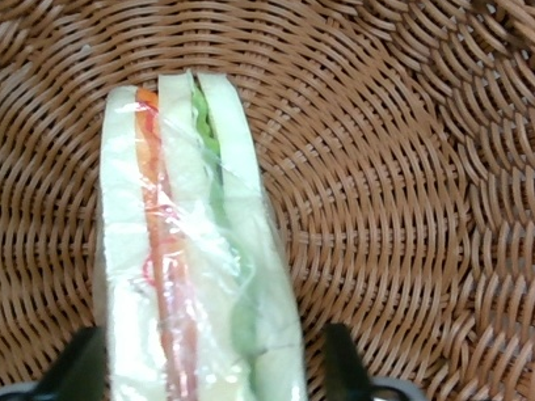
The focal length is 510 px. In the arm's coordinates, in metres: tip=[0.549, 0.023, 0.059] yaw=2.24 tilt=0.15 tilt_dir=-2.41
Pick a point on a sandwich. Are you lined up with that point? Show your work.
Sandwich: pixel (197, 281)
Spot straight below the gripper: (208, 319)
Error right in the picture: about -0.001 m
Error up in the picture: about 0.020 m
Picture right, in the arm's axes = (cos(yaw), sin(yaw)) = (cos(2.24), sin(2.24)) = (-0.620, 0.784)
Picture up, in the arm's axes = (-sin(yaw), cos(yaw)) = (-0.784, -0.620)
Move = error right * picture right + error up * picture up = -0.001 * (-0.620, 0.784) + 0.020 * (-0.784, -0.620) = (-0.015, -0.013) m
Goal = tip + move = (0.549, 0.023) + (-0.015, -0.013) = (0.534, 0.010) m
Length of the move = sqrt((-0.015)^2 + (-0.013)^2) = 0.01985 m
Lined up (within 0.02 m)? 0.01985 < 0.02, so yes
